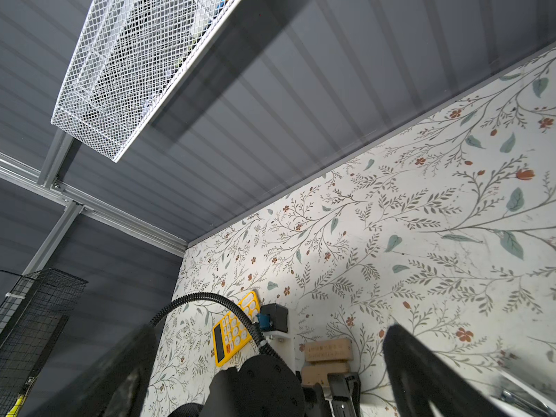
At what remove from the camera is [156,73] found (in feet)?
1.045

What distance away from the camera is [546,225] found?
0.890ft

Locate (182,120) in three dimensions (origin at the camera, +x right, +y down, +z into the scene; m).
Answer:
(-0.211, -0.182, 0.505)

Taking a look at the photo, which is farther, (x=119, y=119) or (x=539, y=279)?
(x=119, y=119)

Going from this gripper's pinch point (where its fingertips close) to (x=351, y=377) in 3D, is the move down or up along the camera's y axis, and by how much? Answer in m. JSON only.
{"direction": "down", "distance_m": 0.153}

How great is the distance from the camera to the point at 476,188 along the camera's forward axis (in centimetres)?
33.2

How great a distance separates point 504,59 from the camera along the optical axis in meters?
0.389

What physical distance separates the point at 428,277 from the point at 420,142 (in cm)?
22.4

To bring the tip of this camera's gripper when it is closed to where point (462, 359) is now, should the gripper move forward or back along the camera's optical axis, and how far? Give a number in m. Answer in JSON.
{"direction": "forward", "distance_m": 0.173}

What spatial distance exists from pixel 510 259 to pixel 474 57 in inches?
12.26

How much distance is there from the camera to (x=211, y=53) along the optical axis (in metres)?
0.396

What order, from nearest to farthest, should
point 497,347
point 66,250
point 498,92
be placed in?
point 497,347
point 498,92
point 66,250

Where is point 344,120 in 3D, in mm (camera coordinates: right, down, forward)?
(137, -173, 487)

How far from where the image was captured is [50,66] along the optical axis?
0.418 metres

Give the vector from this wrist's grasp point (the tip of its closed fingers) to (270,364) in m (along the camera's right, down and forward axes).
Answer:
(-0.003, 0.079, 0.110)

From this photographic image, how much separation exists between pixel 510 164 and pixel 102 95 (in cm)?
61.7

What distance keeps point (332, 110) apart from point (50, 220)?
0.829 m

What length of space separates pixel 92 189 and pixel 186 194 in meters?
0.301

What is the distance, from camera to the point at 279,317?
29.8 cm

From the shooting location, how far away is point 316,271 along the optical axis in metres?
0.448

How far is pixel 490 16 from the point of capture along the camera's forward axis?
0.345 m

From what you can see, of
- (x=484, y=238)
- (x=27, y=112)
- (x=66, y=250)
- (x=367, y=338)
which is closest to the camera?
(x=484, y=238)

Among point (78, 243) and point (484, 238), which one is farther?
point (78, 243)

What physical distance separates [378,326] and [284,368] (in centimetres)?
18.8

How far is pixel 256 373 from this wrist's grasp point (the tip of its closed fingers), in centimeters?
12.7

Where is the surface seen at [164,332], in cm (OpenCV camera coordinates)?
(-35.1, 35.9, 72.1)

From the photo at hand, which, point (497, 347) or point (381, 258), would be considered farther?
point (381, 258)
